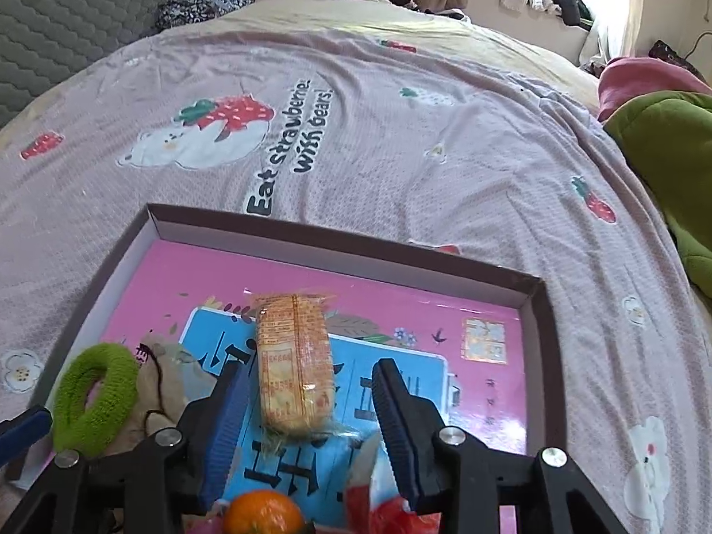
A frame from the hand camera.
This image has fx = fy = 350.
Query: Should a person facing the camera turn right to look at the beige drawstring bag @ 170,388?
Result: Yes
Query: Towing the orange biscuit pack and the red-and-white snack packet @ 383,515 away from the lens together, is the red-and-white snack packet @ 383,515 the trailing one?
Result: Yes
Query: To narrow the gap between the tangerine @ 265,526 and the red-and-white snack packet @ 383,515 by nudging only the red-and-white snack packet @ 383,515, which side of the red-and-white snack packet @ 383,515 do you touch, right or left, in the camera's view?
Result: Right
